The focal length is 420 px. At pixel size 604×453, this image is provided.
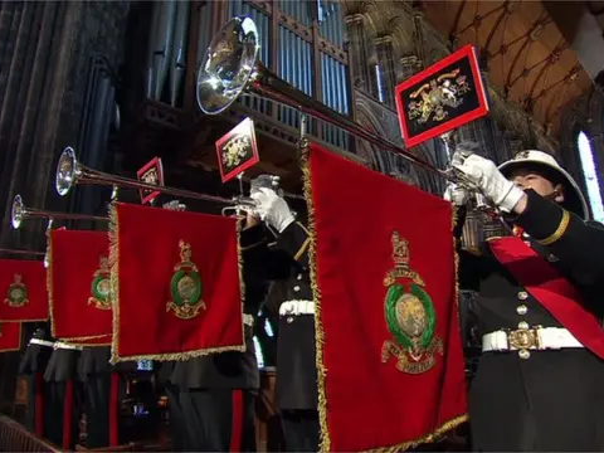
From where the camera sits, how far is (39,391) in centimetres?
408

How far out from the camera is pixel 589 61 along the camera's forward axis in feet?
10.4

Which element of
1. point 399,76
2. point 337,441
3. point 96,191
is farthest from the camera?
point 399,76

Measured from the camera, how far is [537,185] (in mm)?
1599

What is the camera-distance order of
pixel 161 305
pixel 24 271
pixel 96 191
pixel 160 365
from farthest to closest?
pixel 96 191
pixel 24 271
pixel 160 365
pixel 161 305

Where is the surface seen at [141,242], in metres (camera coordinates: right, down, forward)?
(-1.01, 0.10, 2.55)

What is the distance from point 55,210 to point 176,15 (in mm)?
3269

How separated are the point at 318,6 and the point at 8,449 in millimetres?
7939

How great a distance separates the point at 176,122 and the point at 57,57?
2.62 metres

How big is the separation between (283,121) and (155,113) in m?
1.56

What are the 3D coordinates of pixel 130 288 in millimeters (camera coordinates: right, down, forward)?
(-1017, 368, 2406)

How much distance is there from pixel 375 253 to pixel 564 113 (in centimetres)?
1595

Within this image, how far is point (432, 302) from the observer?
55.9 inches

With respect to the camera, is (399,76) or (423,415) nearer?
(423,415)

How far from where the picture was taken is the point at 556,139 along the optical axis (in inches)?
578

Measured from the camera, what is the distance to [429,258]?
1.48m

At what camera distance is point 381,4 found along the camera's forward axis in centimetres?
1192

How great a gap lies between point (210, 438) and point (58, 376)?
2152 millimetres

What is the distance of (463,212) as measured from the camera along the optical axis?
1.76m

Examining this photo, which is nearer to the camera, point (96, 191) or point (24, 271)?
point (24, 271)

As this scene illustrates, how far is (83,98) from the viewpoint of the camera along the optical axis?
6011 millimetres

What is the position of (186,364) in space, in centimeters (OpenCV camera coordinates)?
(-72, 86, 255)
